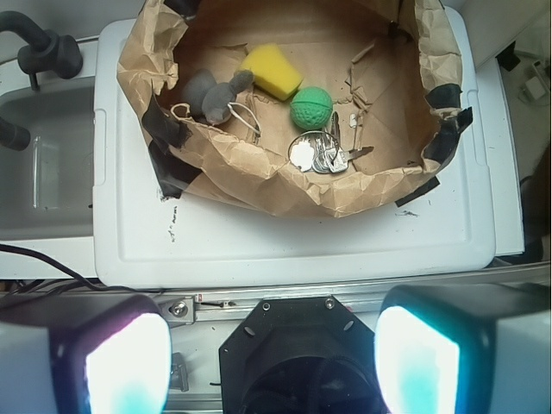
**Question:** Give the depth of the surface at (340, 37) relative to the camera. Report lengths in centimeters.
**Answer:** 28.8 centimeters

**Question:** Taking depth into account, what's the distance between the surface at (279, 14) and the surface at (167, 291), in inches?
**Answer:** 12.1 inches

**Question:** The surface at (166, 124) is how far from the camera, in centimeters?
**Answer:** 19.3 centimeters

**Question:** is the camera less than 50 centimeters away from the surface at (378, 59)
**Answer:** yes

